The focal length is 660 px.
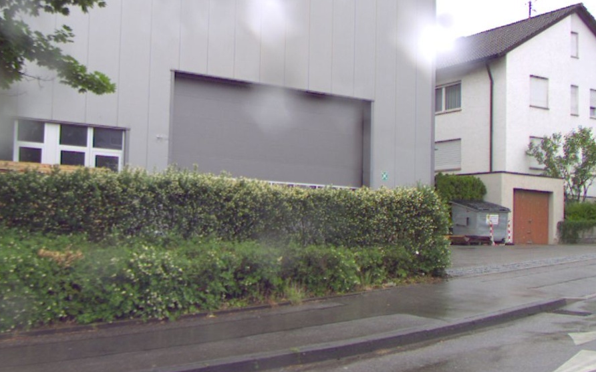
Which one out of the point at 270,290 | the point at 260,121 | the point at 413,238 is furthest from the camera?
the point at 260,121

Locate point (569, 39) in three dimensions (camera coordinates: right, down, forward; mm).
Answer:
(12463, -6665, 34526)

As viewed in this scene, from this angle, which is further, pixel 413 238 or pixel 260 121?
pixel 260 121

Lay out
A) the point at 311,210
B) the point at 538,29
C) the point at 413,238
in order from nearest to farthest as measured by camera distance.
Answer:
the point at 311,210, the point at 413,238, the point at 538,29

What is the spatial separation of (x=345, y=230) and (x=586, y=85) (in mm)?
27601

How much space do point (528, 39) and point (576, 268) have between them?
19.8 meters

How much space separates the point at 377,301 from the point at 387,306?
0.75 m

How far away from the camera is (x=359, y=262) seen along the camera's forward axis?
10.2 metres

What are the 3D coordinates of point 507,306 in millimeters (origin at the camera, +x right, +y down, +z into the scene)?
(2652, 1524, 9380)

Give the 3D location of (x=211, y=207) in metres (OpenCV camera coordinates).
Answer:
(-1.35, 0.32, 10.28)

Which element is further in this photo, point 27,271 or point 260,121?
point 260,121

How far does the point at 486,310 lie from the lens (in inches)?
358

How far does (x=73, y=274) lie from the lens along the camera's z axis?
7314 mm

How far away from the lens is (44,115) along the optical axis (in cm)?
1771

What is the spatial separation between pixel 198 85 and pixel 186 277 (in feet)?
45.6

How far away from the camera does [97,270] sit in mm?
7406

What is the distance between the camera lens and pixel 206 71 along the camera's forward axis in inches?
824

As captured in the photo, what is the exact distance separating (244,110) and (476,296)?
13238mm

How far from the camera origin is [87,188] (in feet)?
29.7

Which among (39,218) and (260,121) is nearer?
(39,218)

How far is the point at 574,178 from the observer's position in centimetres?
3426

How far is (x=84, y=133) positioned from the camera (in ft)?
60.5

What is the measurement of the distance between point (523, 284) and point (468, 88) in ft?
75.2
